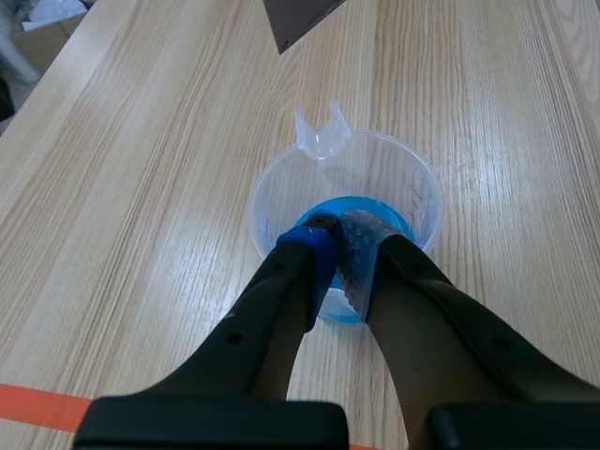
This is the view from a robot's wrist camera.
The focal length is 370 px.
Taking point (106, 313) as the closer one, how much farther is point (114, 16)? [centimeters]
22.7 centimetres
Calculate the distance from point (106, 313) to point (114, 16). [centimeters]
43.2 centimetres
Could you tell me how far apart point (214, 60) and point (358, 17) really are? [centimeters]
16.3 centimetres
